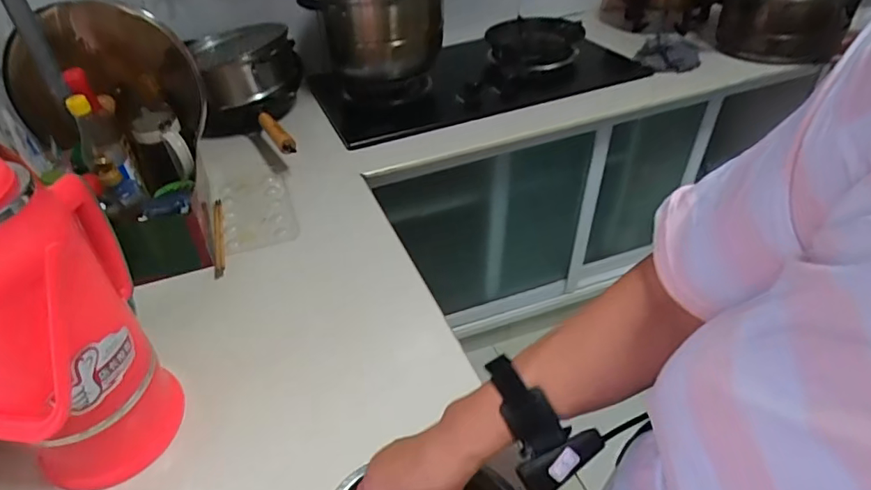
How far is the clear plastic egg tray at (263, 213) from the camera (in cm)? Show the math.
Endpoints: (223, 221), (293, 206)
True size ~ 12.8 cm
Size in pixels = sqrt((293 - 223)**2 + (221 - 206)**2) = 72 px
Focal length ~ 520 px
Distance = focal length * true size / size in pixels = 520 * 12.8 / 72 = 92.4 cm
